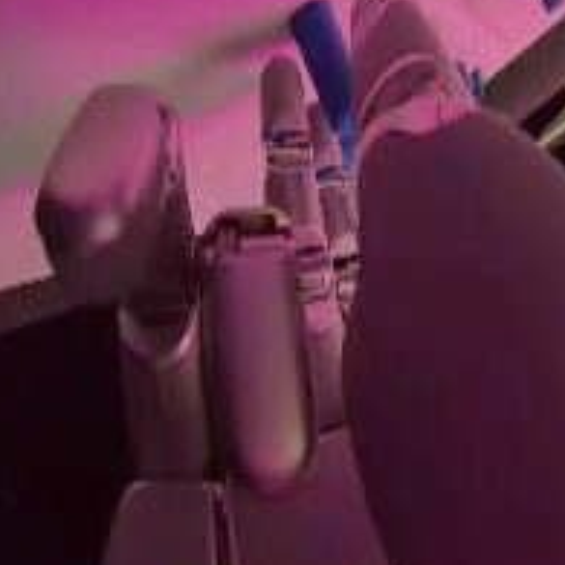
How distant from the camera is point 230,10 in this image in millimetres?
124

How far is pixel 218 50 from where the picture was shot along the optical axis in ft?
0.459

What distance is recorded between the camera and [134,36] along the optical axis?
11.7 centimetres

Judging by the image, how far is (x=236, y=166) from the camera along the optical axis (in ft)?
0.765

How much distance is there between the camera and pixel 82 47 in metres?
0.111

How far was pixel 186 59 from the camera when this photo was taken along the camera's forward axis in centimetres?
13.7

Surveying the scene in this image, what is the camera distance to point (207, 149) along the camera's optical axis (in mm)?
202

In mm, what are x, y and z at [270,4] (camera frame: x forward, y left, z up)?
(128, 9, 79)

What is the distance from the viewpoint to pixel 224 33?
0.133 metres

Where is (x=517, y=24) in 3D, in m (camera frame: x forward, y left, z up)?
(0.212, -0.160, 0.147)

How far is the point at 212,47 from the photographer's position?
137 millimetres

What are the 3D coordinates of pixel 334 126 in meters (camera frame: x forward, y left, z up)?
(0.128, -0.017, 0.043)
